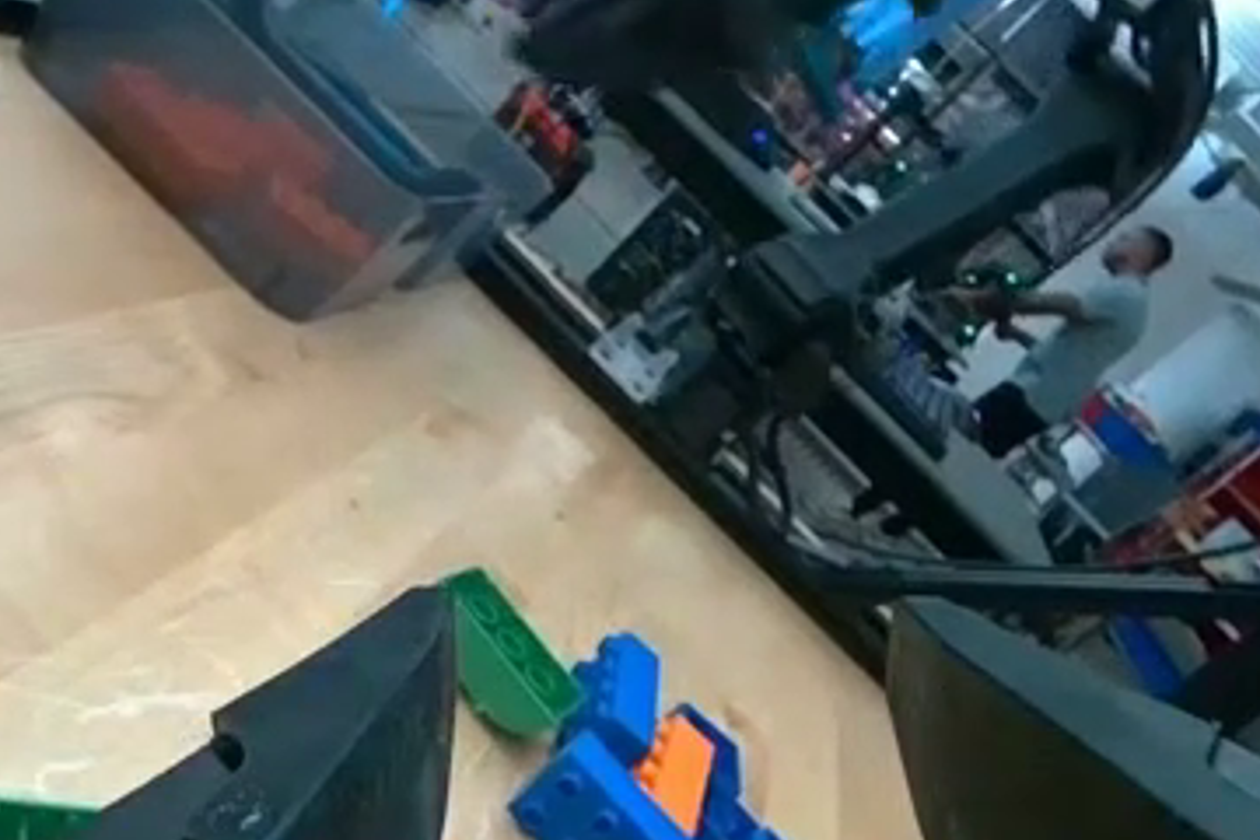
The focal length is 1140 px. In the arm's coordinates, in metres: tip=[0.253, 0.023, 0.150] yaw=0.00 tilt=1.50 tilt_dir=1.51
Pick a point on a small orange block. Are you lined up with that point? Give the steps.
Small orange block: at (677, 768)
Going straight down, the gripper lands: below the image
Error right in the image ≈ 0.163 m
Error up in the image ≈ 0.231 m
Image right, in the arm's axes = (cos(yaw), sin(yaw)) = (cos(0.00), sin(0.00)) = (1.000, 0.000)
Image up, in the arm's axes = (-sin(yaw), cos(yaw)) = (0.000, 1.000)
Move = error right × image right + error up × image up = 0.163 × (1.000, 0.000) + 0.231 × (0.000, 1.000) = (0.163, 0.231) m
Target = tip + move = (0.253, 0.023) + (0.163, 0.231) = (0.416, 0.254) m
Distance to move = √(0.163² + 0.231²) = 0.283 m
Lined up (within 0.02 m)? 0.283 ≥ 0.02, so no
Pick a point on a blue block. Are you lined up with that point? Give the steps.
Blue block: at (586, 806)
Going straight down, the gripper lands: below the image
Error right in the image ≈ 0.126 m
Error up in the image ≈ 0.191 m
Image right, in the arm's axes = (cos(yaw), sin(yaw)) = (cos(0.00), sin(0.00)) = (1.000, 0.000)
Image up, in the arm's axes = (-sin(yaw), cos(yaw)) = (0.000, 1.000)
Move = error right × image right + error up × image up = 0.126 × (1.000, 0.000) + 0.191 × (0.000, 1.000) = (0.126, 0.191) m
Target = tip + move = (0.253, 0.023) + (0.126, 0.191) = (0.379, 0.214) m
Distance to move = √(0.126² + 0.191²) = 0.229 m
Lined up (within 0.02 m)? 0.229 ≥ 0.02, so no
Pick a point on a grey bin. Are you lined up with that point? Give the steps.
Grey bin: at (236, 68)
Going straight down, the gripper lands: below the image
Error right in the image ≈ -0.117 m
Error up in the image ≈ 0.414 m
Image right, in the arm's axes = (cos(yaw), sin(yaw)) = (cos(0.00), sin(0.00)) = (1.000, 0.000)
Image up, in the arm's axes = (-sin(yaw), cos(yaw)) = (0.000, 1.000)
Move = error right × image right + error up × image up = -0.117 × (1.000, 0.000) + 0.414 × (0.000, 1.000) = (-0.117, 0.414) m
Target = tip + move = (0.253, 0.023) + (-0.117, 0.414) = (0.136, 0.437) m
Distance to move = √((-0.117)² + 0.414²) = 0.430 m
Lined up (within 0.02 m)? 0.430 ≥ 0.02, so no
